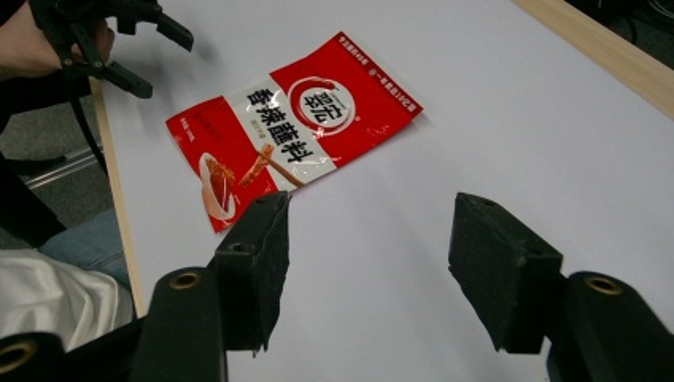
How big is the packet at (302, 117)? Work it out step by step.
Real size ≈ 22.0 cm
Opposite edges: (197, 173), (385, 73)
Apparent size = √((385 − 197)² + (173 − 73)²) = 213 px
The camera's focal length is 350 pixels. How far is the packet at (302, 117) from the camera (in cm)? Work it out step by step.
Depth = focal length × real size / apparent size = 350 × 22.0 / 213 = 36.2 cm
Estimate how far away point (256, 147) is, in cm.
33.8
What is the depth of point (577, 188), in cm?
30.1
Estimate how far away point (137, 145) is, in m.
0.373
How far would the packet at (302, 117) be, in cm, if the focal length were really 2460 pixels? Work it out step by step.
Depth = focal length × real size / apparent size = 2460 × 22.0 / 213 = 254.1 cm
